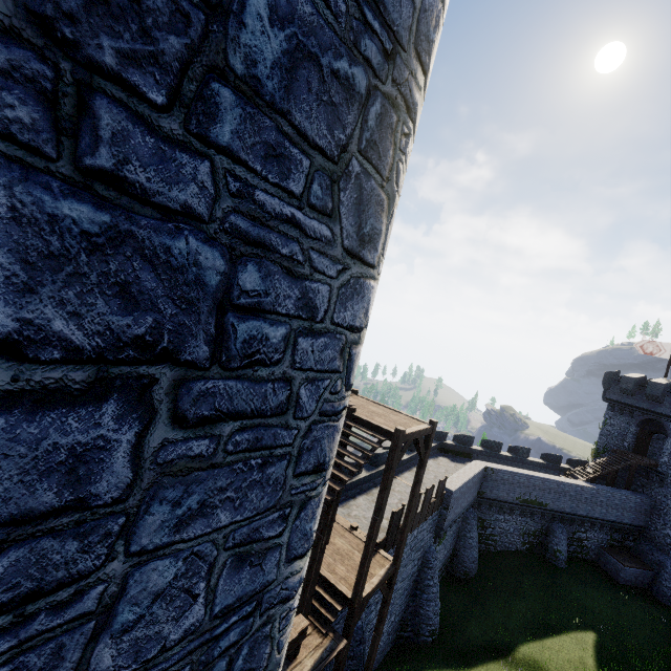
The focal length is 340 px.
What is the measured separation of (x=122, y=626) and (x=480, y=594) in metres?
30.8

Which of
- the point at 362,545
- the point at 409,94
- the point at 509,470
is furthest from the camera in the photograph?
the point at 509,470

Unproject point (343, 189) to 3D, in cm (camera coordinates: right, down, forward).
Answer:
(6, -119, 272)

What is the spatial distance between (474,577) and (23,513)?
3290 centimetres

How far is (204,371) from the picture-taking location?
6.92 feet

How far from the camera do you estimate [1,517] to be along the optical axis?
1.49 meters

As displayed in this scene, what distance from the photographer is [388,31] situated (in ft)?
8.94

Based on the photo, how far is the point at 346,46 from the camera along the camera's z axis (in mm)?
2418

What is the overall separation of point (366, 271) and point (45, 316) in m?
2.41

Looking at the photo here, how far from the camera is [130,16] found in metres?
1.45

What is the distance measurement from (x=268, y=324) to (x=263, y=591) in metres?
2.52

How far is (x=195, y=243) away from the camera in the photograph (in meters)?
1.89

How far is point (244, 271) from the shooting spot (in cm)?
217

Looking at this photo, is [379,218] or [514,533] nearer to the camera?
[379,218]

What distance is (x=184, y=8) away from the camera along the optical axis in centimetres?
160

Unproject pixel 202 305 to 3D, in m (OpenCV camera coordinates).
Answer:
(-0.79, -0.18, 2.00)

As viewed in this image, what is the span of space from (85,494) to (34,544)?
10.5 inches

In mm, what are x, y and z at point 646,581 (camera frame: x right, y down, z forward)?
(25756, 20370, 27797)

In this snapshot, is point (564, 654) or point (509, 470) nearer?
point (564, 654)

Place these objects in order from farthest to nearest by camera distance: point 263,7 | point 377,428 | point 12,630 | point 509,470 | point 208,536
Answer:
point 509,470, point 377,428, point 208,536, point 263,7, point 12,630

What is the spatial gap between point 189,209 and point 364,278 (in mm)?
1767

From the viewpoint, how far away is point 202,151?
5.93 feet

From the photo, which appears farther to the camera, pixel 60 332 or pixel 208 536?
pixel 208 536
